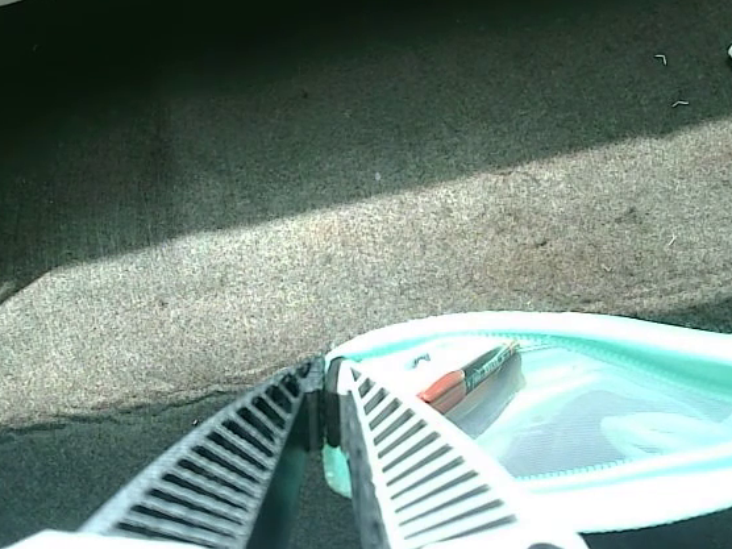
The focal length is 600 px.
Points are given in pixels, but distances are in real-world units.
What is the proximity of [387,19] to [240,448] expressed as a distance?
0.249 meters

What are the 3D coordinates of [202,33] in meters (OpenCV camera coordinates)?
(-0.083, -0.122, 0.306)

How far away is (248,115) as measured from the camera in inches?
11.86

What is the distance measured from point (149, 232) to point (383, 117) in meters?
0.131

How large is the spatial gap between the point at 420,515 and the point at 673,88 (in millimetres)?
266

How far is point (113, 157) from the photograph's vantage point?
0.309m

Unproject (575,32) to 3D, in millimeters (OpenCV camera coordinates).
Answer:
(99, -114, 285)

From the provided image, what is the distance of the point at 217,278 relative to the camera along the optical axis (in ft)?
0.981

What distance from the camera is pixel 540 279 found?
0.926 ft

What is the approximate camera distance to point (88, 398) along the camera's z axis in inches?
11.95

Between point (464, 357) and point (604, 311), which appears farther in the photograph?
point (604, 311)

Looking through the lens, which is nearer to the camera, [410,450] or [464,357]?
[410,450]

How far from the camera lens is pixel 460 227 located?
28.8 cm

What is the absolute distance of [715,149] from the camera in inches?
10.93

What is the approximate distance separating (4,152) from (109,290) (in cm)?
9.4

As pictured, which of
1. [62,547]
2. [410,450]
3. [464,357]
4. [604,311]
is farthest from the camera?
[604,311]

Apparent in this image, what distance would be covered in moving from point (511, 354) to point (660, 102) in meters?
0.178

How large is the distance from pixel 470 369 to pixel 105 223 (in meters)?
0.218

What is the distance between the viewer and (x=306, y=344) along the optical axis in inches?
11.50

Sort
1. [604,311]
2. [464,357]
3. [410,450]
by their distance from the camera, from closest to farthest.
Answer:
[410,450]
[464,357]
[604,311]

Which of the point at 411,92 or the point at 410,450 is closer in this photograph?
the point at 410,450

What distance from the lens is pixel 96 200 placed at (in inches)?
12.17

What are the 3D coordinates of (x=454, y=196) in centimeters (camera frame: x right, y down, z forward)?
(4.3, -3.7, 28.9)
